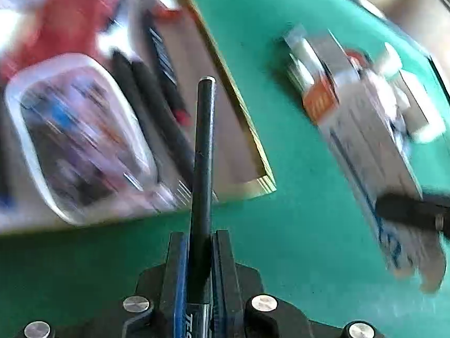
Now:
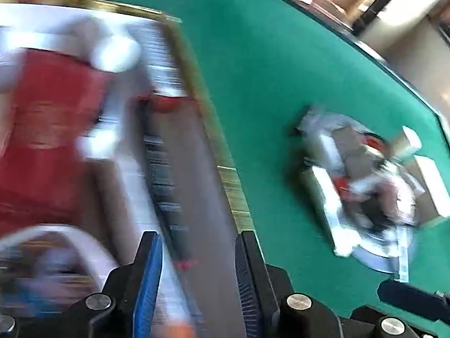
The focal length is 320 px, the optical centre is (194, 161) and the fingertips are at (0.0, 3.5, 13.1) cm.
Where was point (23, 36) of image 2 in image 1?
out of view
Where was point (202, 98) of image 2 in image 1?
[198, 15]
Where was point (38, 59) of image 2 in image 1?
out of view
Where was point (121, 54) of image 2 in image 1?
out of view
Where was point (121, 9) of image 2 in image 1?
out of view
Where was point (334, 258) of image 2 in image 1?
[318, 134]
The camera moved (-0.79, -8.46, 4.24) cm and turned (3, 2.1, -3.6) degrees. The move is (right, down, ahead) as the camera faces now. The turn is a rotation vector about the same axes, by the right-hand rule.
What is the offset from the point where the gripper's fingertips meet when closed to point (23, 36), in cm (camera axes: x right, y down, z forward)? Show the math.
Match in image 1: out of view, so can't triangulate
Depth by eye: about 22.7 cm
Right of the camera: about -14.4 cm
Down from the camera: about -10.5 cm
From the fingertips = (right, down, depth) - fingertips = (-14.4, -10.5, 22.7) - (0.0, 3.5, 13.1) = (-14.4, -14.0, 9.6) cm
Between the fingers? no
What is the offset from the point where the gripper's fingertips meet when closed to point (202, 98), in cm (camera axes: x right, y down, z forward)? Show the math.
Match in image 1: (198, 15)
Lens distortion: too large to triangulate
Depth by eye: about 26.1 cm
Right of the camera = (x - centre x) * depth / focal length = (202 - 194) * 26.1 / 320 = 0.7 cm
Down from the camera = (y - centre y) * depth / focal length = (98 - 161) * 26.1 / 320 = -5.1 cm
From the fingertips = (right, down, depth) - fingertips = (0.7, -5.1, 26.1) - (0.0, 3.5, 13.1) = (0.7, -8.6, 13.0) cm
Between the fingers? no
